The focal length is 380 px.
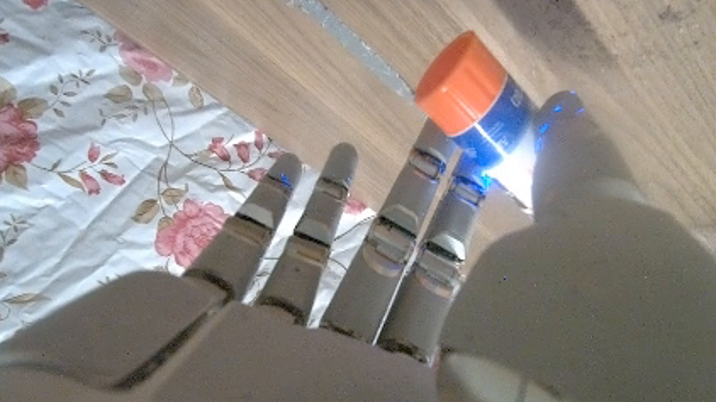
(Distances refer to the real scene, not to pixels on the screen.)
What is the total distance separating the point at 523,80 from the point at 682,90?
0.072 metres

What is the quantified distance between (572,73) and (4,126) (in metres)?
0.486

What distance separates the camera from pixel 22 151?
384 mm

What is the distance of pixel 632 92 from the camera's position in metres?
0.191

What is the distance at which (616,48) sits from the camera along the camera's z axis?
17.7 centimetres

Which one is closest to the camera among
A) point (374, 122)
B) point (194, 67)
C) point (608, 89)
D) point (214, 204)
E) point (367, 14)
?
point (608, 89)

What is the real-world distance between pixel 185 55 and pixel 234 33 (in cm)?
10.8

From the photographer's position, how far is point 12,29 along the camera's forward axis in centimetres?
39.1

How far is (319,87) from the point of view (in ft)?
1.073

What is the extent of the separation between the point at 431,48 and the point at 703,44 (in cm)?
12.4

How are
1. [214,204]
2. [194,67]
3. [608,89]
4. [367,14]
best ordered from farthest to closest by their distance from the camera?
[214,204] > [194,67] > [367,14] > [608,89]

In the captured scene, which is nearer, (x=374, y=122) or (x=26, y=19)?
(x=374, y=122)

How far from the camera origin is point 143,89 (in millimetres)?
438

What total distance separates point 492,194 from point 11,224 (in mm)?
462

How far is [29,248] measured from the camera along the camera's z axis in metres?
0.380

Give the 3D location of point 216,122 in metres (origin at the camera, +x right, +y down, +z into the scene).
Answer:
(-0.169, -0.084, 0.470)

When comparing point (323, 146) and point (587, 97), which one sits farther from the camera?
point (323, 146)

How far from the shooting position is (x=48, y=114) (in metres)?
0.399

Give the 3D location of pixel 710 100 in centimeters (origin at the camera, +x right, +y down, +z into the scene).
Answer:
(16.2, -4.2, 17.6)

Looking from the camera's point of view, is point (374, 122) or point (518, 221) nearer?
point (374, 122)

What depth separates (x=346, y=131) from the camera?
372 millimetres

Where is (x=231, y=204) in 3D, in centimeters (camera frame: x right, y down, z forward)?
(-15.3, 0.6, 46.8)

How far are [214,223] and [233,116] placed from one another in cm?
12.2
